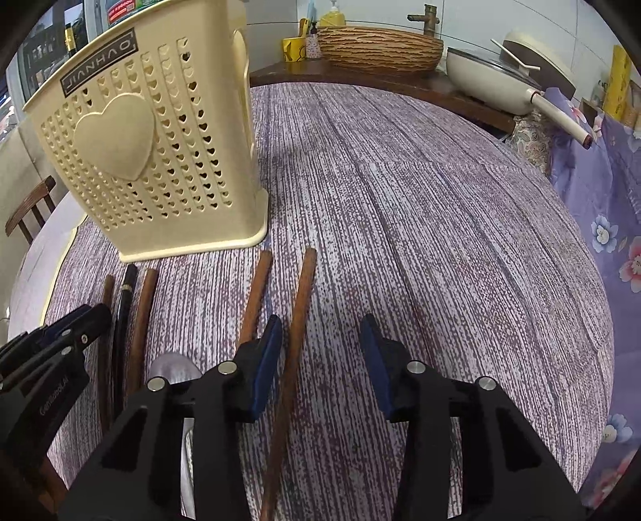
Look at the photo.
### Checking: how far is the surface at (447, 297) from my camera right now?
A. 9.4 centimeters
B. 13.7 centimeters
B. 13.7 centimeters

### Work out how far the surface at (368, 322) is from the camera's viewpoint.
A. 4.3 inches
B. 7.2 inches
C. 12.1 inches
A. 4.3 inches

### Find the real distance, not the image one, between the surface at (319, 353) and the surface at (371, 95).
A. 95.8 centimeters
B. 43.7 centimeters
B. 43.7 centimeters

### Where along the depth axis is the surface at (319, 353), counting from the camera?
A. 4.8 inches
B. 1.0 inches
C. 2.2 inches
A. 4.8 inches

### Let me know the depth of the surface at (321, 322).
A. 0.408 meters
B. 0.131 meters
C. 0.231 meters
B. 0.131 meters

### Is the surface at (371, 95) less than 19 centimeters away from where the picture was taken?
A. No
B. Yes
A. No

